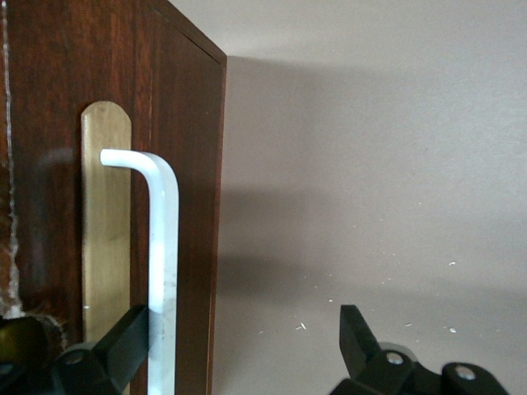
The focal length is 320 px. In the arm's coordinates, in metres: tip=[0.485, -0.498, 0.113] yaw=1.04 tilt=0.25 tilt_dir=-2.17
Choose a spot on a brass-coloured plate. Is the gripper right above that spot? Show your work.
Brass-coloured plate: pixel (105, 214)
Going straight down, the gripper lands at: (290, 260)
Error right in the image ≈ -0.061 m
Error up in the image ≈ 0.058 m
Image right, in the arm's axes = (cos(yaw), sin(yaw)) = (cos(1.04), sin(1.04)) = (0.506, 0.862)
Image up, in the arm's axes = (-sin(yaw), cos(yaw)) = (-0.862, 0.506)
Move = error right × image right + error up × image up = -0.061 × (0.506, 0.862) + 0.058 × (-0.862, 0.506) = (-0.081, -0.023) m
Target = tip + move = (0.485, -0.498) + (-0.081, -0.023) = (0.404, -0.521) m
Length of the move = √((-0.081)² + (-0.023)²) = 0.084 m
Lined up (within 0.02 m)? 0.084 ≥ 0.02, so no
